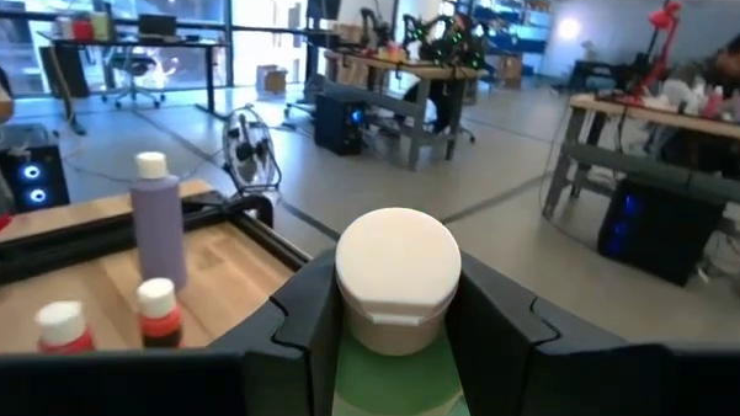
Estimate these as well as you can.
point (482, 123) range from camera	16.5 feet.
estimated 3D distance, point (365, 128) to point (0, 299)	10.8 feet.
camera range to point (0, 299)	1.4 feet.
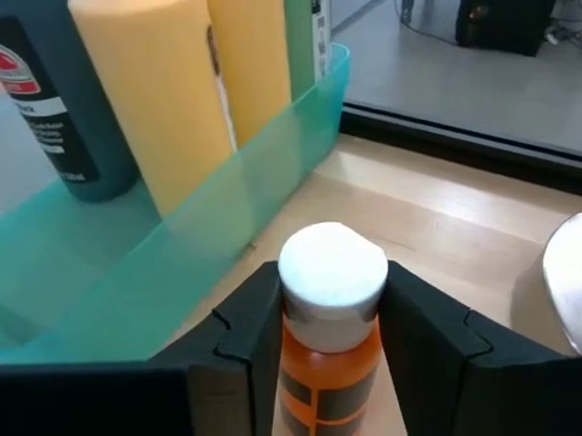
point (437, 158) range from camera	0.9 feet.
estimated 3D distance, point (406, 58) to point (192, 175)	7.9 feet.
camera range to point (192, 175)	0.6 feet.
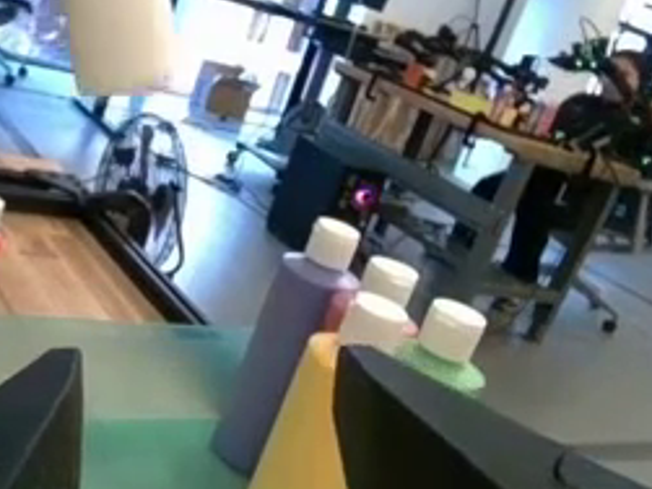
point (128, 373) range from camera	1.7 feet.
estimated 3D distance, point (167, 396) to point (562, 230)	11.2 feet.
camera range to point (323, 245)	1.5 feet.
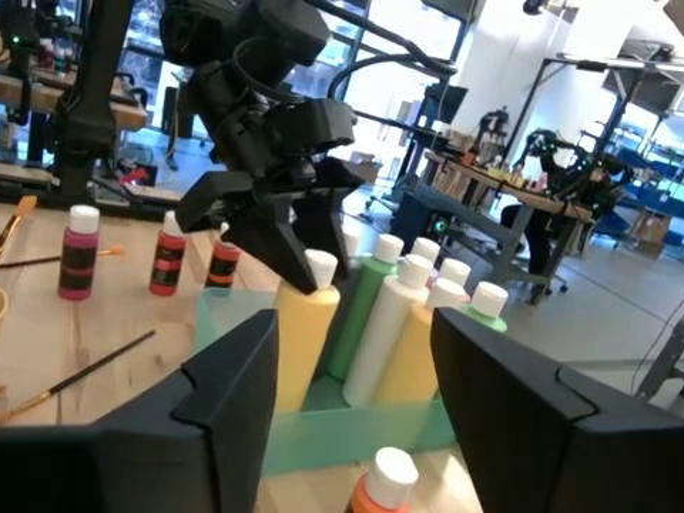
point (348, 190) range from camera	1.4 feet.
estimated 3D distance, point (258, 446) to point (405, 118)	15.8 feet.
camera range to point (232, 458)	0.2 feet.
